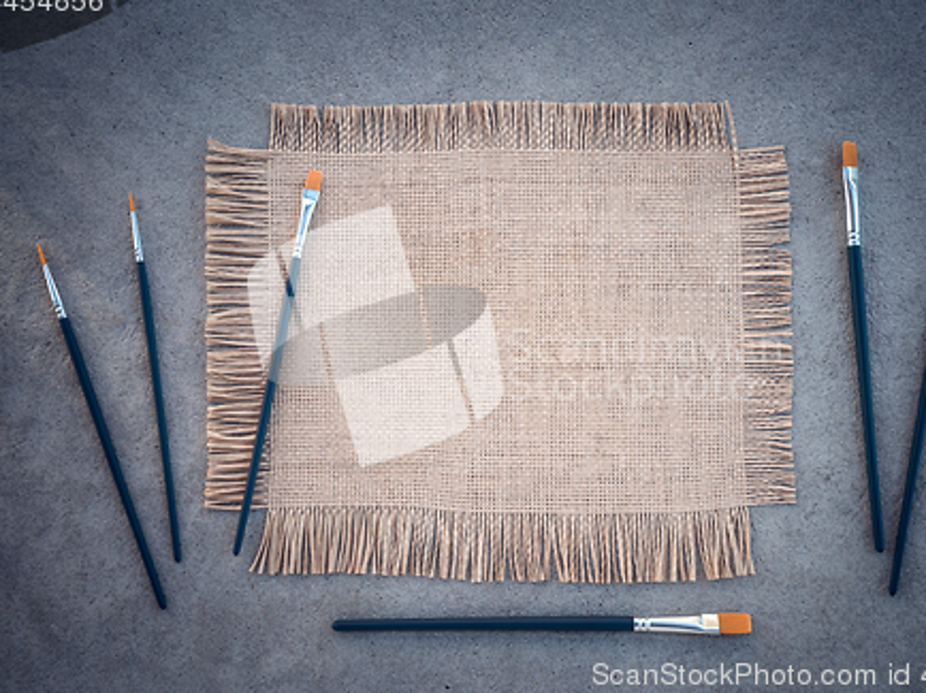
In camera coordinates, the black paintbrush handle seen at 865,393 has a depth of 310 millimetres.
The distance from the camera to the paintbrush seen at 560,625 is 301 millimetres.
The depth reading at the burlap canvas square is 314 millimetres.
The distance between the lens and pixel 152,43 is 327 millimetres.
